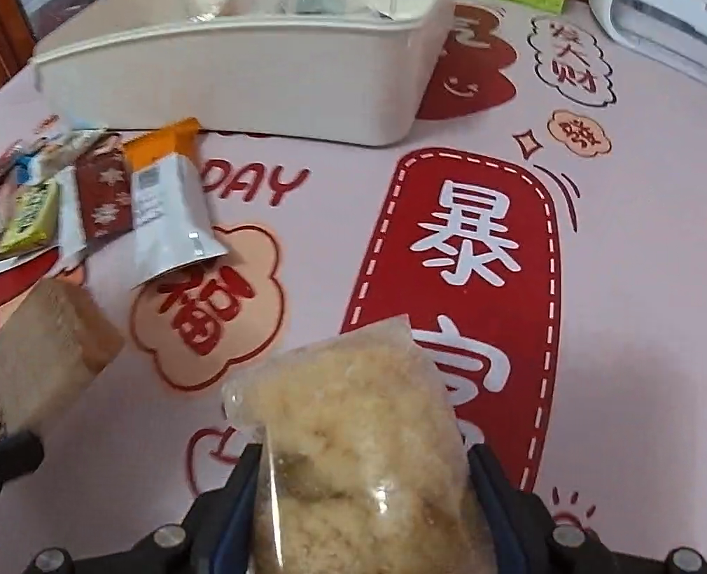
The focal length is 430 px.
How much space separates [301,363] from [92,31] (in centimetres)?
38.8

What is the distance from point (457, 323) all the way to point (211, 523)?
0.133 m

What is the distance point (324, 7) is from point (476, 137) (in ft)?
0.545

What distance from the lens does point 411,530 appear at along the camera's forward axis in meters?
0.080

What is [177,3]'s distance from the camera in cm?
37.3

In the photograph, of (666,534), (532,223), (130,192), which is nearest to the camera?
(666,534)

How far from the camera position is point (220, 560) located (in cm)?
6.7

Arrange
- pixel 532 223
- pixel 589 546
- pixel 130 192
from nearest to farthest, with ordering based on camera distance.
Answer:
pixel 589 546, pixel 532 223, pixel 130 192

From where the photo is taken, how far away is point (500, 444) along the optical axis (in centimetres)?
15.1

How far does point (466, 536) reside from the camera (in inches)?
3.19

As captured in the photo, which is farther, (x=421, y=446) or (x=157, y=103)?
(x=157, y=103)

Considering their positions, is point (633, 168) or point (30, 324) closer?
point (30, 324)

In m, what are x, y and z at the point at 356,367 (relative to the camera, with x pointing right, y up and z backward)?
(0.001, -0.020, -0.104)

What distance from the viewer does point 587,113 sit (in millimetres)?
274

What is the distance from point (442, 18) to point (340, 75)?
0.375 feet

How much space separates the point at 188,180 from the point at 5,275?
0.148m

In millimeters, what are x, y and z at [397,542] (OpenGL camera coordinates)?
(9, -54, -79)

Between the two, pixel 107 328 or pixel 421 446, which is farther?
pixel 107 328

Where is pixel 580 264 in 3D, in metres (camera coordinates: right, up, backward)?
(0.115, 0.014, -0.197)

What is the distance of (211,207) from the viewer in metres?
0.227

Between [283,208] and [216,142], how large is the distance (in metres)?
0.085

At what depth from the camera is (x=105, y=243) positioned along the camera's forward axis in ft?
0.720

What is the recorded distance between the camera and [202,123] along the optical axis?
25.9cm
